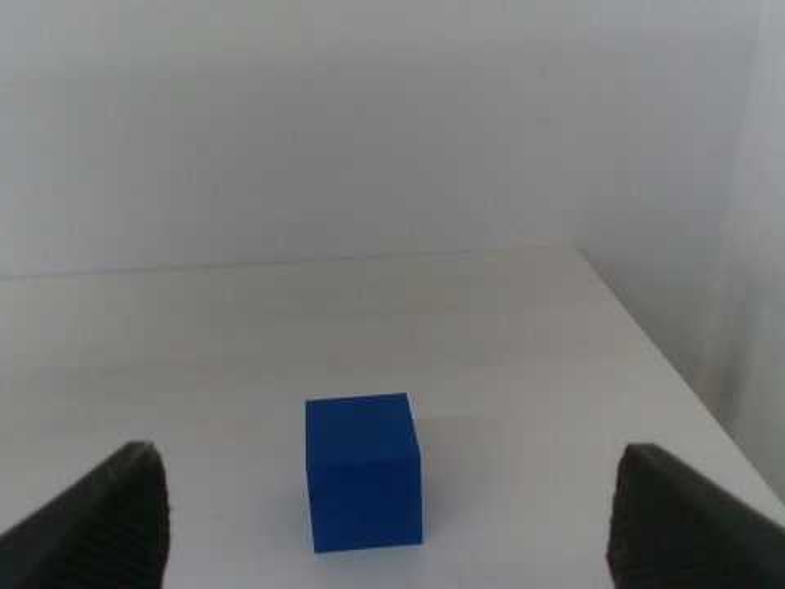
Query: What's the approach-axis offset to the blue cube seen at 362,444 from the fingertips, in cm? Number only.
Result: 18.2
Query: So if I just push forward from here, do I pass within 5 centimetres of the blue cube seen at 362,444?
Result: no
